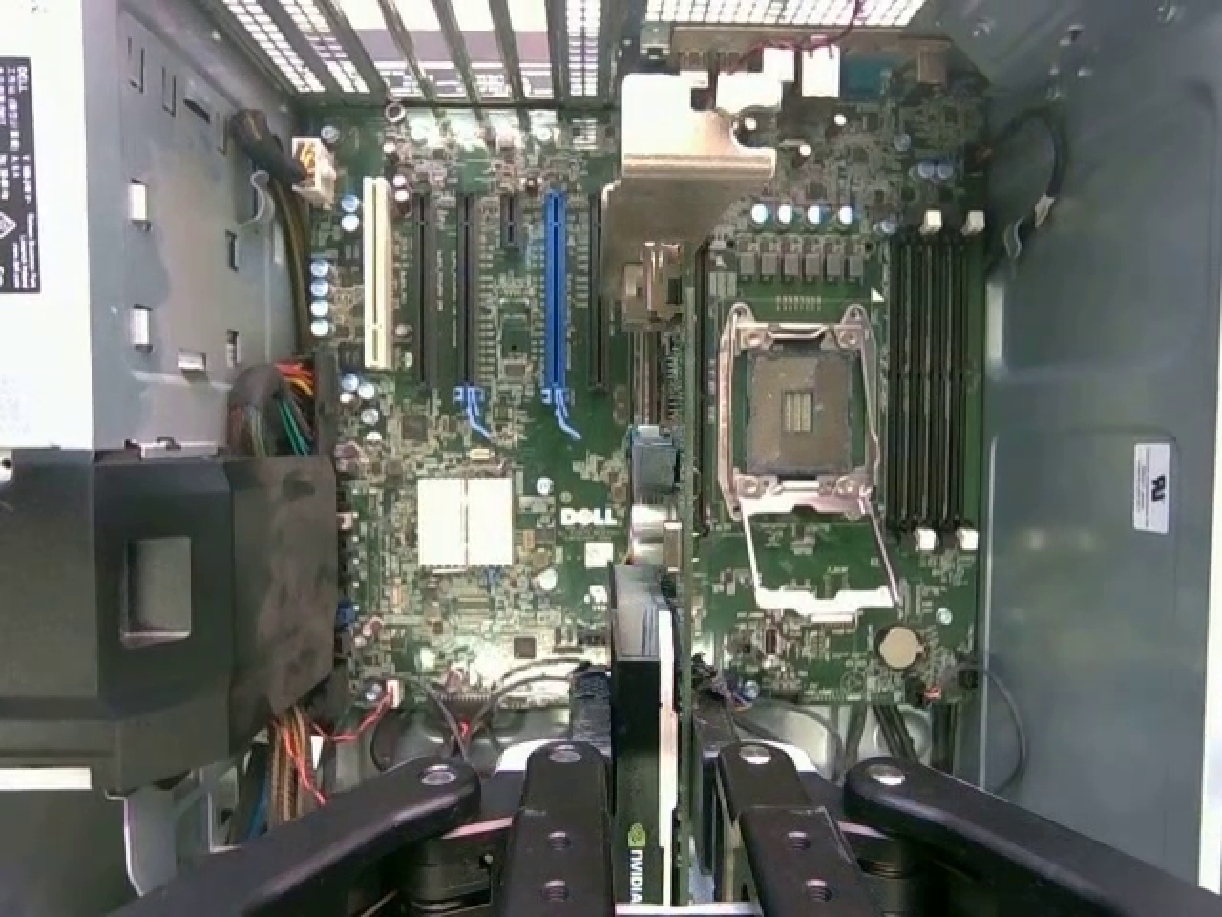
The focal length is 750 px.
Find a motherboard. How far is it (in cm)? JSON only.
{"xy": [478, 514], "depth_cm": 35.3}
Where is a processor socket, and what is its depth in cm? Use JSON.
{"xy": [800, 409], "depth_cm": 35.8}
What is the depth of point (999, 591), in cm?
34.9
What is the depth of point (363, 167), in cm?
34.9
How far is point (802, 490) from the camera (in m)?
0.355
